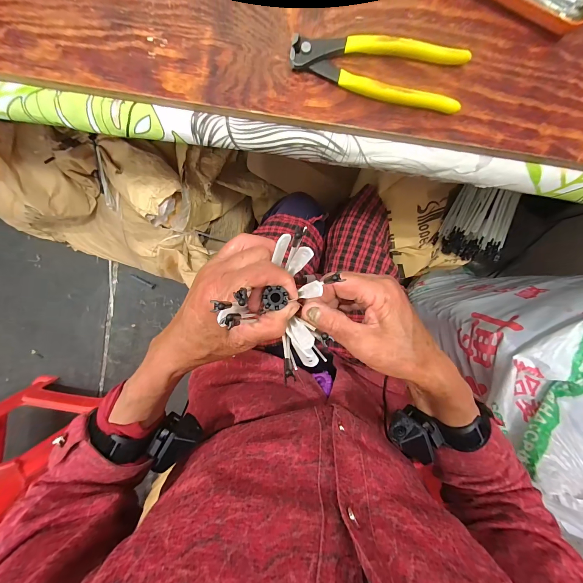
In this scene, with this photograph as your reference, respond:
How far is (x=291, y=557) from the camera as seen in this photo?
0.155m

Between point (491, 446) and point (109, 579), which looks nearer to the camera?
point (109, 579)

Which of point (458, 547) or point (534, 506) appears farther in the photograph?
point (534, 506)

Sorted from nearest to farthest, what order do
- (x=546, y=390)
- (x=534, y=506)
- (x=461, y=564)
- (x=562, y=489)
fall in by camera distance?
(x=461, y=564)
(x=534, y=506)
(x=562, y=489)
(x=546, y=390)

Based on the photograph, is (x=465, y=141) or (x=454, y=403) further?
(x=465, y=141)

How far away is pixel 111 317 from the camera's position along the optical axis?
3.313 feet

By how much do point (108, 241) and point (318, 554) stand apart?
34.31 inches

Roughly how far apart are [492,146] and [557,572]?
36.8cm

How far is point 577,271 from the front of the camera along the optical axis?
0.754m

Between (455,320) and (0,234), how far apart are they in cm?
147.0

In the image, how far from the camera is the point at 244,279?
0.721 ft

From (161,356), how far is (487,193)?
0.646m

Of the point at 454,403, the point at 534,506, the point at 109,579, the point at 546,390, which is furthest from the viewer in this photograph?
the point at 546,390

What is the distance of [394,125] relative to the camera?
0.276 m

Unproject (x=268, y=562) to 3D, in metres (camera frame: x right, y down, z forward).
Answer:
(-0.012, 0.148, 0.153)

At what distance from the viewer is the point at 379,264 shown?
51.1 centimetres

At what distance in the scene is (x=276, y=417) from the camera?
0.918ft

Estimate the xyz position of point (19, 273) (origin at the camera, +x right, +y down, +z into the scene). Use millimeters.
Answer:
(-990, -64, 1014)

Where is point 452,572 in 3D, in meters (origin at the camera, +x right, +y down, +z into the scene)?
(0.096, 0.168, 0.166)

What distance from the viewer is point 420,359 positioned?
0.222 meters

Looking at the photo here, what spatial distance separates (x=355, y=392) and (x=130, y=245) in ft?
2.237

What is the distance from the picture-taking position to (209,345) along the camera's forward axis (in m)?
0.235

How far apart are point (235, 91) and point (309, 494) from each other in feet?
1.168
